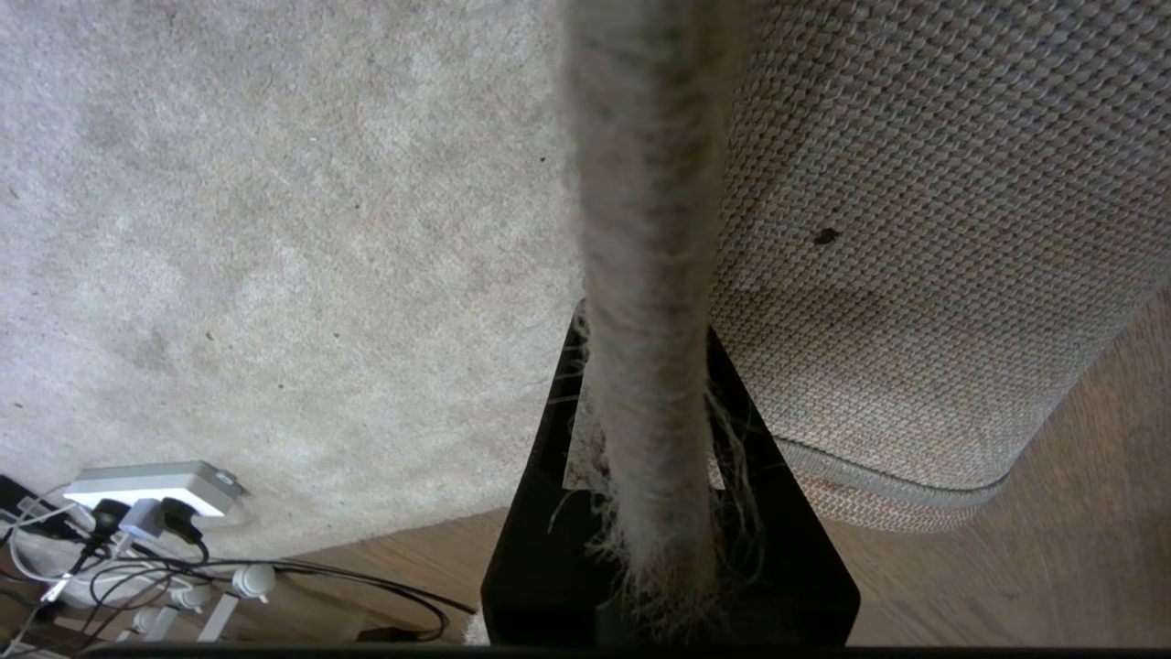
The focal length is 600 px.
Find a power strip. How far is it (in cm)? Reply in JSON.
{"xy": [155, 490], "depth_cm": 53.6}
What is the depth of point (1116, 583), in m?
0.484
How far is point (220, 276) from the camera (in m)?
0.349
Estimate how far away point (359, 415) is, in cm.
44.5
